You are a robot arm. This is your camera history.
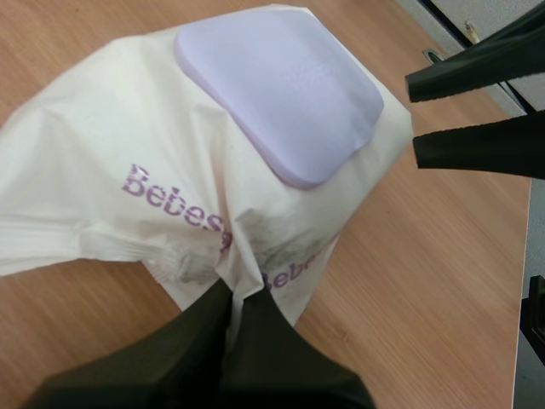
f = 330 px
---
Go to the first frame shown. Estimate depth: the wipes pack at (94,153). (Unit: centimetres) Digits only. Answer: 10.7
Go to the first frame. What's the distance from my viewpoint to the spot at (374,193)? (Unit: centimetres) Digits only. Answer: 26.7
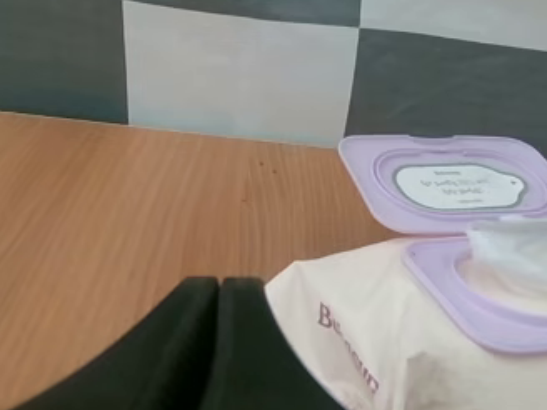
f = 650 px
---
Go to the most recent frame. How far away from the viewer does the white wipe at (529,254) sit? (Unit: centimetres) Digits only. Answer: 22.4
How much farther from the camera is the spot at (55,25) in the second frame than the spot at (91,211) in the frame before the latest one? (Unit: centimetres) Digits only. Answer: 30.9
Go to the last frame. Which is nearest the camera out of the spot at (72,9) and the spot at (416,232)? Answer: spot at (416,232)
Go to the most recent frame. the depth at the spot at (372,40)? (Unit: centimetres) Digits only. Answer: 41.4
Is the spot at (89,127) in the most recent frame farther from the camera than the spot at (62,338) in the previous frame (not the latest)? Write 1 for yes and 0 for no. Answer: 1
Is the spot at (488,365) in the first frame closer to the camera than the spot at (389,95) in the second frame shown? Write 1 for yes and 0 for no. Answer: 1
